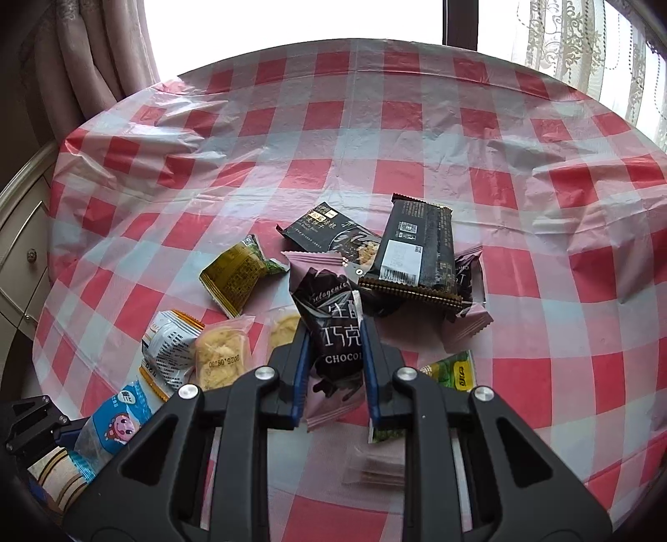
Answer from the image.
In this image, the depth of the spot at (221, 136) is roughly 36.2 cm.
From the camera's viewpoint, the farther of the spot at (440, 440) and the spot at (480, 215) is the spot at (480, 215).
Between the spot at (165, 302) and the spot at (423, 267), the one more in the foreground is the spot at (423, 267).
